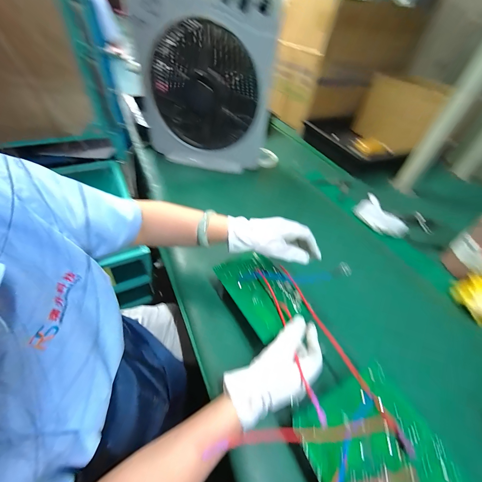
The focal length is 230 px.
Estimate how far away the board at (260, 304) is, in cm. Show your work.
Edge pixels: (222, 262), (275, 337)
Actual span ~ 16.1 cm
Span in the image = sqrt((275 - 222)**2 + (337 - 262)**2) = 92 px
Distance from the camera = focal length * actual span / span in the image = 230 * 16.1 / 92 = 40.3 cm
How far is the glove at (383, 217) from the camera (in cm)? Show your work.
Edge pixels: (360, 201), (401, 238)
Actual span ~ 15.8 cm
Span in the image = sqrt((401 - 360)**2 + (238 - 201)**2) = 55 px
Distance from the camera = focal length * actual span / span in the image = 230 * 15.8 / 55 = 66.1 cm
